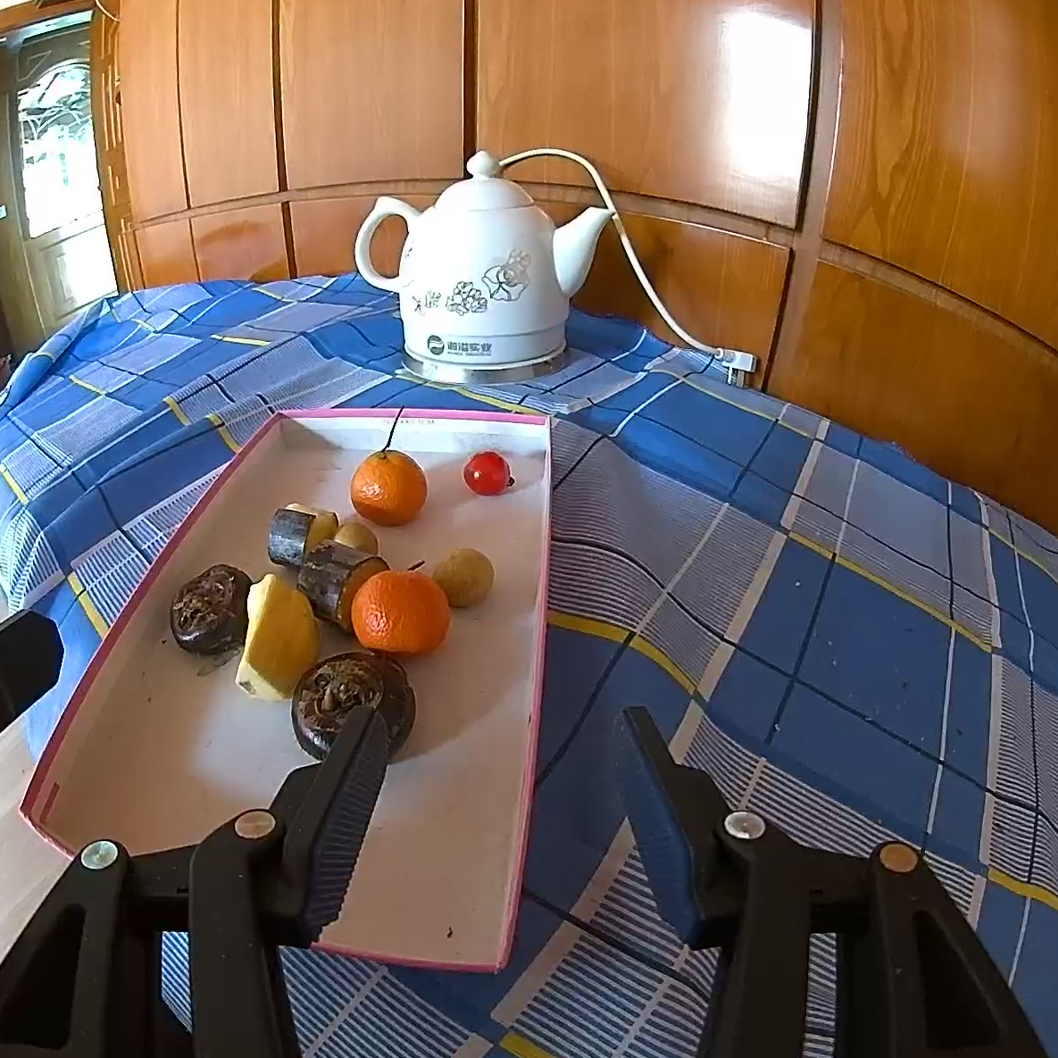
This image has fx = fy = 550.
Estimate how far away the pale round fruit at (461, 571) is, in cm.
24.6
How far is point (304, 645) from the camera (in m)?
0.212
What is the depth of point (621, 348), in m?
0.520
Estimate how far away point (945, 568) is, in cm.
29.0
